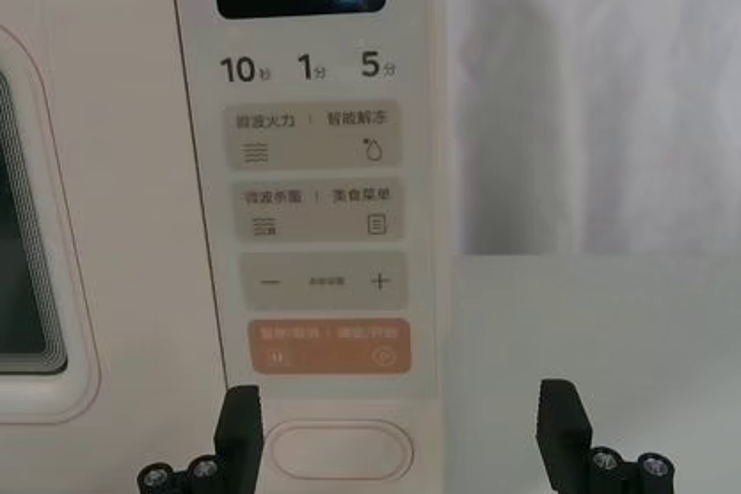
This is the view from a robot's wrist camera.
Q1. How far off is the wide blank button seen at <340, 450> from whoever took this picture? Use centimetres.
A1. Approximately 27.0 centimetres

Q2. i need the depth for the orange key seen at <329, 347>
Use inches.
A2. Approximately 10.0 inches

